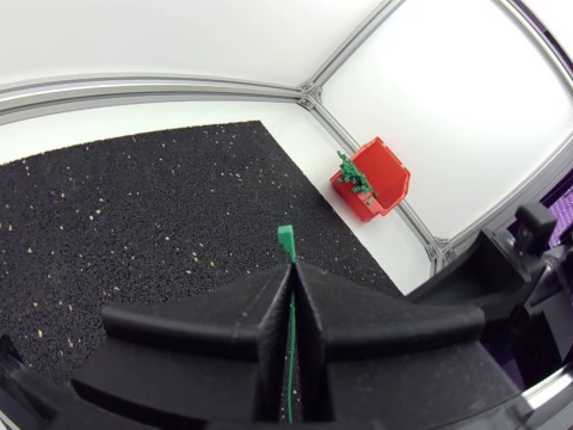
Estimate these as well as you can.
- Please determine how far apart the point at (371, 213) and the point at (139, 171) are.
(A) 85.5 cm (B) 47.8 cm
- B
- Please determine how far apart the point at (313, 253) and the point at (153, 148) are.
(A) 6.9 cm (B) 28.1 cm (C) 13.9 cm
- B
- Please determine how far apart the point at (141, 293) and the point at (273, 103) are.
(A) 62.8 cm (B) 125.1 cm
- A
